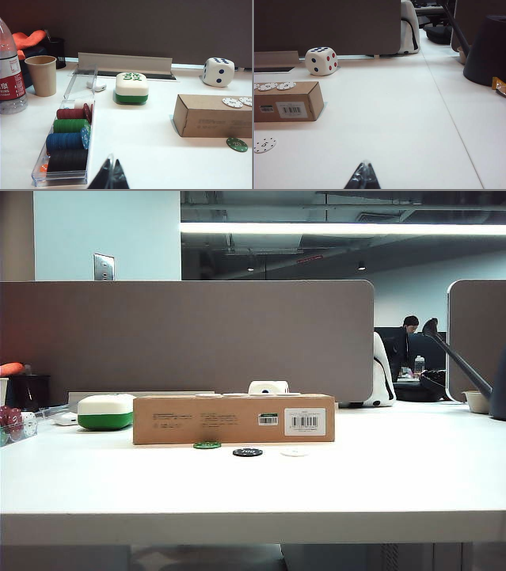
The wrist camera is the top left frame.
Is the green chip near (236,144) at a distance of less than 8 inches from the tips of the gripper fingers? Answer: Nope.
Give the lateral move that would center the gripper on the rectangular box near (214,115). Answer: I'd say 0.172 meters right.
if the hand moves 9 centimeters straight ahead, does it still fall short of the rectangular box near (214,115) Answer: Yep.
